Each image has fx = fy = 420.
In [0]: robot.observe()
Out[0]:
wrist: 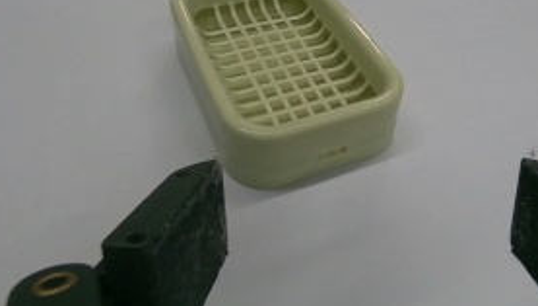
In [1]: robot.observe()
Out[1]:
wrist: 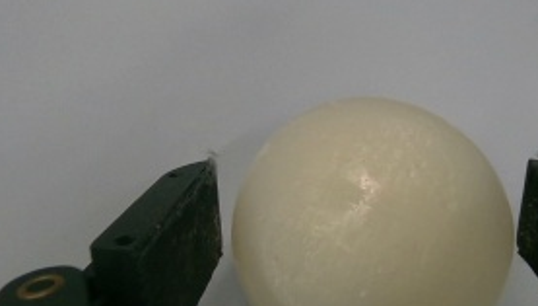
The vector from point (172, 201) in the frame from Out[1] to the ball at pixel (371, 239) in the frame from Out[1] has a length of 1.6 inches.
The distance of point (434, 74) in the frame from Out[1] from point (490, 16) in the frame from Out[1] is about 1.6 inches.
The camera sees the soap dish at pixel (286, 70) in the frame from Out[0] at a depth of 8.4 inches.
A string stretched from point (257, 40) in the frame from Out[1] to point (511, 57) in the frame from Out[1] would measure 3.8 inches.
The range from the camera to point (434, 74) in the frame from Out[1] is 5.8 inches.
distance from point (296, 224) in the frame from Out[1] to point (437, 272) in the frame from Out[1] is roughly 1.2 inches
